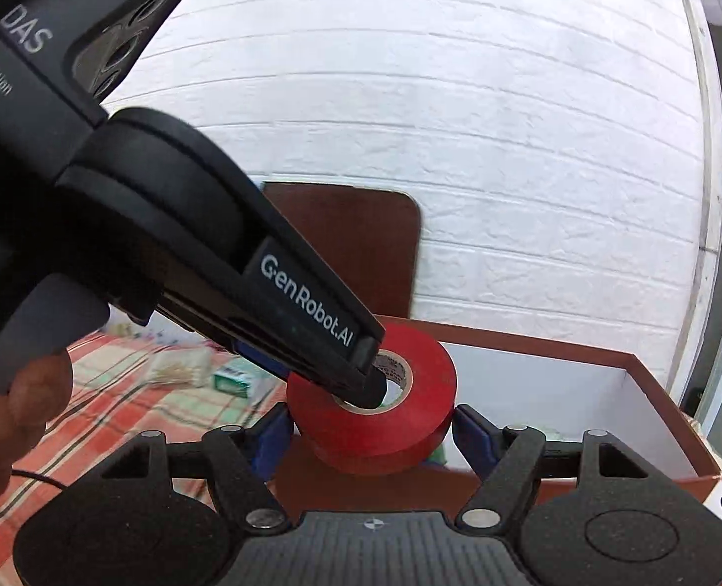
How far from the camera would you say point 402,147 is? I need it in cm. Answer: 45.3 centimetres
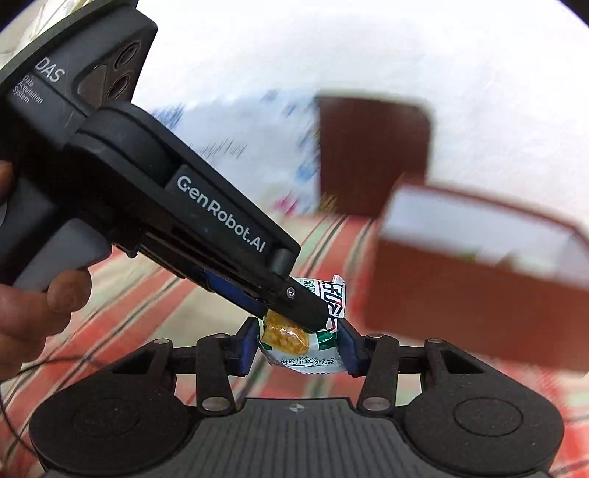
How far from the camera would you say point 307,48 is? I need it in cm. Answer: 41.0 centimetres
